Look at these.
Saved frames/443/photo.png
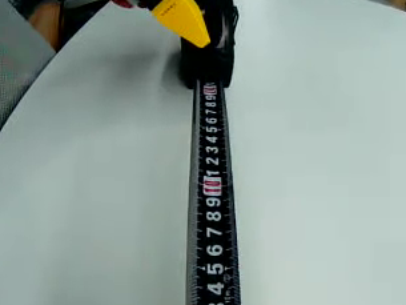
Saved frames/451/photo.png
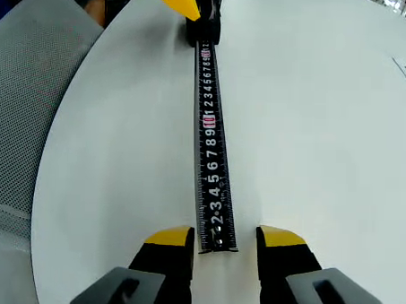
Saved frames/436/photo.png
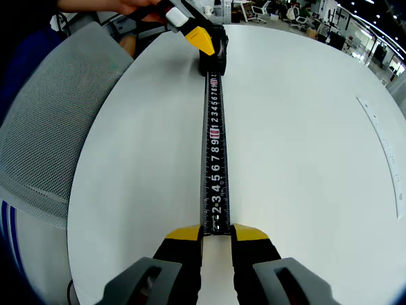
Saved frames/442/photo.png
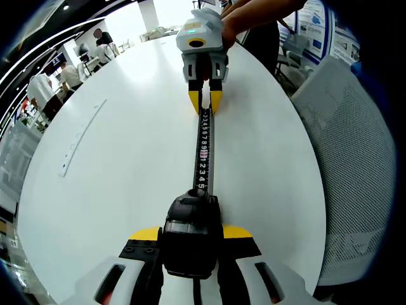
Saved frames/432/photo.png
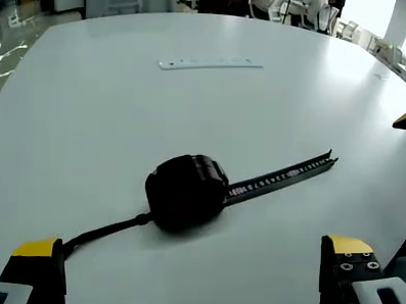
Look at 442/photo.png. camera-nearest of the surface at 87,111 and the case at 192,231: case at 192,231
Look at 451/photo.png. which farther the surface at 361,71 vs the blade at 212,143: surface at 361,71
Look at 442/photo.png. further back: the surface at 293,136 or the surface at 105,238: surface at 293,136
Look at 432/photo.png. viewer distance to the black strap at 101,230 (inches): 9
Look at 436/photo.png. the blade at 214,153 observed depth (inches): 6
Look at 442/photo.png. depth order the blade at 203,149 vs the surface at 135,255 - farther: blade at 203,149
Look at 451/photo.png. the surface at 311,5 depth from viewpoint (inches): 10
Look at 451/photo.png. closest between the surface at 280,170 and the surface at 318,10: surface at 280,170
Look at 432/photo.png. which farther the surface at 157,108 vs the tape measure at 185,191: surface at 157,108
